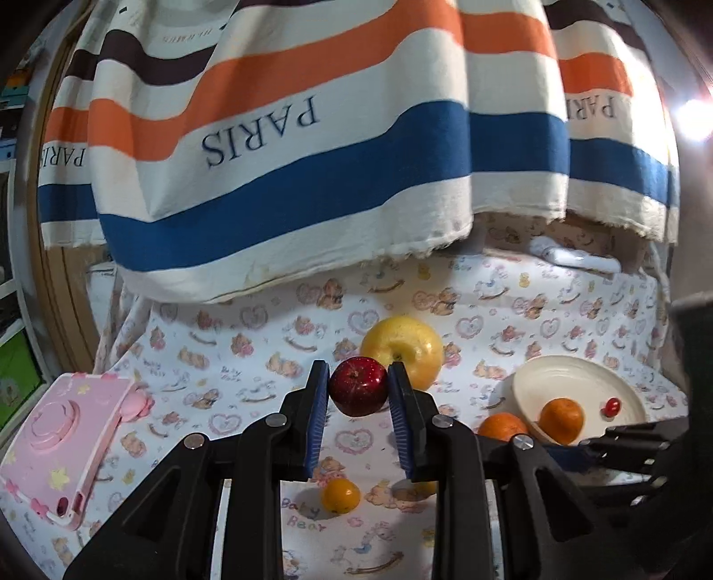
red apple (x, y): (357, 386)
pixel (230, 450) camera distance (inches): 2.6
